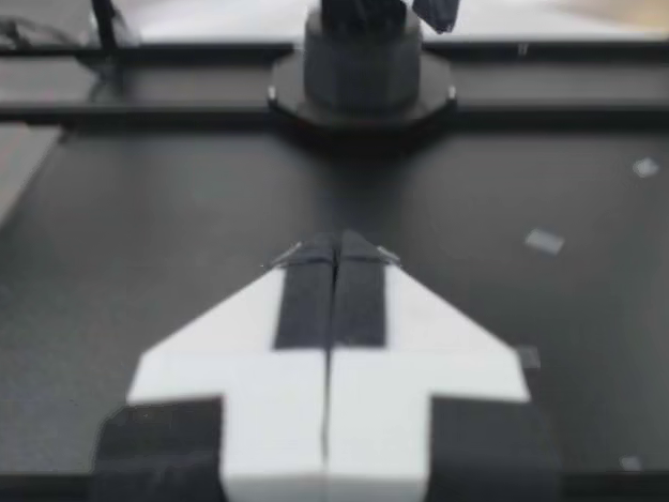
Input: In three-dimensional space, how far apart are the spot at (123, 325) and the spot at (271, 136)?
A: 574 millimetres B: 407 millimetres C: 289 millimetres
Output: C: 289 millimetres
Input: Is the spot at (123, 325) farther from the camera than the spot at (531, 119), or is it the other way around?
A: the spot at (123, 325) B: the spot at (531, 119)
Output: B: the spot at (531, 119)
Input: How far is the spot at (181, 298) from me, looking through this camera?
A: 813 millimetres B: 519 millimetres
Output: B: 519 millimetres
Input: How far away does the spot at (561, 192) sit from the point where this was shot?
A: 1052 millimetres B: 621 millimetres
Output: B: 621 millimetres
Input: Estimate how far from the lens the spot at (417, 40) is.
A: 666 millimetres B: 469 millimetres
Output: A: 666 millimetres
